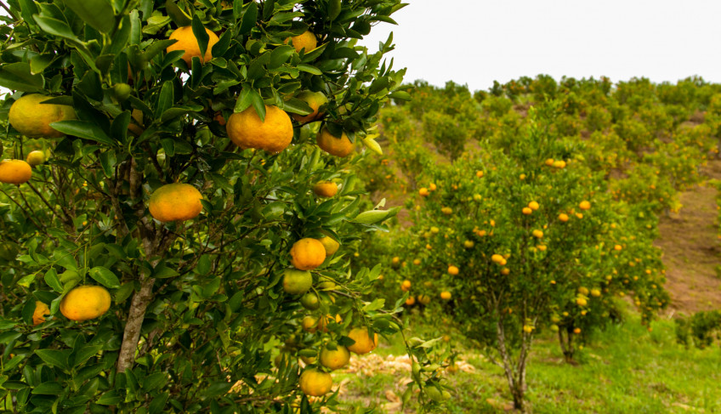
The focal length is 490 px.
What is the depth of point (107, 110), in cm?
53.0
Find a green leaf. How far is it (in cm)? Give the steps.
Location: (83, 131)
Endpoints: (51, 123), (116, 143)
Span in pixels = sqrt((116 - 51)^2 + (143 - 123)^2) = 68 px
Actual span ≈ 7.3 cm
Depth = focal length * actual span / span in pixels = 490 * 7.3 / 68 = 52.6 cm
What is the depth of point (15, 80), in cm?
51.8
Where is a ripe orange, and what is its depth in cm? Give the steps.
Location: (38, 116)
Endpoints: (8, 114), (75, 117)
Span in pixels = sqrt((75 - 8)^2 + (117 - 114)^2) = 67 px
Actual span ≈ 7.4 cm
Depth = focal length * actual span / span in pixels = 490 * 7.4 / 67 = 54.1 cm
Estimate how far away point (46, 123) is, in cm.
54.1
